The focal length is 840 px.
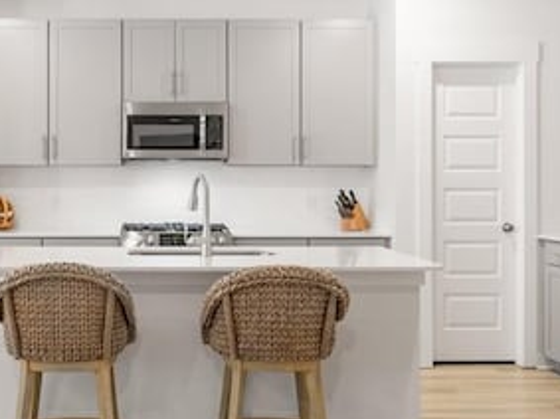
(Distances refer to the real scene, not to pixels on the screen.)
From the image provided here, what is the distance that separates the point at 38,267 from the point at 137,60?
299cm

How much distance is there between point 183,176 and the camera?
606cm

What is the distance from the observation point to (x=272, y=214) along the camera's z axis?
6.14 m

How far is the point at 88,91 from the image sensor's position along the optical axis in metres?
5.63

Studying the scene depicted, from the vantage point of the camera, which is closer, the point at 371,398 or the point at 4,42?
the point at 371,398

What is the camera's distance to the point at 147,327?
355 centimetres

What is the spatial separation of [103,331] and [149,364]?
1.92 ft

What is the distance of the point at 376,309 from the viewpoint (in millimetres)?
3679

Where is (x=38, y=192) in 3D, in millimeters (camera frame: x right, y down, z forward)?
(-1744, -119, 5899)

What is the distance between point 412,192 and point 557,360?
1344 mm

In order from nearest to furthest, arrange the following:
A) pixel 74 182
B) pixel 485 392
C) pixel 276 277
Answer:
pixel 276 277 < pixel 485 392 < pixel 74 182

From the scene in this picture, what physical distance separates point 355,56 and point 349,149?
2.11ft

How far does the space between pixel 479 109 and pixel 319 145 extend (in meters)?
1.07

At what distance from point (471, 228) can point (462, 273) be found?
1.01ft

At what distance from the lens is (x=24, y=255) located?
3.74m

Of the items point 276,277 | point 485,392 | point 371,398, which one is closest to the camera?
point 276,277

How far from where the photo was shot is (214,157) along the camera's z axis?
5.72 m

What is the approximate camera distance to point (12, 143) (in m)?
5.58

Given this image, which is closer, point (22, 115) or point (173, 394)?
point (173, 394)

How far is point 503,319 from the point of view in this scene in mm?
5819

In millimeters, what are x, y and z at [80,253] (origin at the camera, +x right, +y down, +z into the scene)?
(-929, 208, 3827)

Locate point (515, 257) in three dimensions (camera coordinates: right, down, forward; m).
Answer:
(1.53, 0.31, 5.78)

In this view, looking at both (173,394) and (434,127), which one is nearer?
(173,394)
